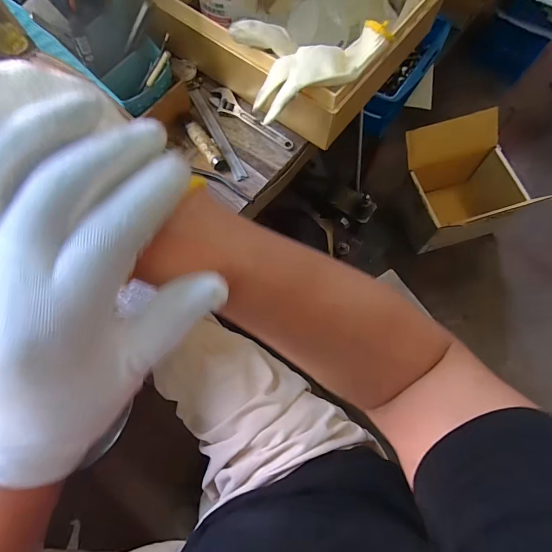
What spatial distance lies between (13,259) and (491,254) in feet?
4.44

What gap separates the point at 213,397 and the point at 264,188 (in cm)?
31.6

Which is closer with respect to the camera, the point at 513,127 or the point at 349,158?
the point at 349,158

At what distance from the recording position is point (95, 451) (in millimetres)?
992

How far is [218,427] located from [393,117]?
2.600 ft

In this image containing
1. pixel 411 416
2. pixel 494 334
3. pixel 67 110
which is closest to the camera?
pixel 67 110

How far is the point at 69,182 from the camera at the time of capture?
4.95 inches

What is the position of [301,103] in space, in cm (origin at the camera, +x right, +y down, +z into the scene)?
(3.3, -22.7, 45.6)

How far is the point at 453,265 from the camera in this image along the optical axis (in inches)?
48.37

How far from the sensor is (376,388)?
0.25 m

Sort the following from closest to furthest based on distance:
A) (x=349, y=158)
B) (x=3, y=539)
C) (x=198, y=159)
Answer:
(x=3, y=539)
(x=198, y=159)
(x=349, y=158)

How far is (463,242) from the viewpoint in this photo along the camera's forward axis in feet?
3.96

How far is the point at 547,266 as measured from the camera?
3.871 ft

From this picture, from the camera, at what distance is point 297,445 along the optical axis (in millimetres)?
464

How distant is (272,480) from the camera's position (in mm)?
462

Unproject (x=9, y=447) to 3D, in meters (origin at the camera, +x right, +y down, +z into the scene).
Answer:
(-0.115, 0.074, 0.150)

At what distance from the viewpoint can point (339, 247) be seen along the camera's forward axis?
1.10 m

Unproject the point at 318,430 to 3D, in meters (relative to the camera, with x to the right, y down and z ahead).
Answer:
(0.058, 0.211, 0.476)

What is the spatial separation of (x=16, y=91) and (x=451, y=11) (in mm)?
1306

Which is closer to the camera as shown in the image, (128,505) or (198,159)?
(198,159)

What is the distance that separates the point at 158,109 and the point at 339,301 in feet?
1.26

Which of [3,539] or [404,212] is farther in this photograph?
[404,212]

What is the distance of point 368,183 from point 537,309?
2.233 feet
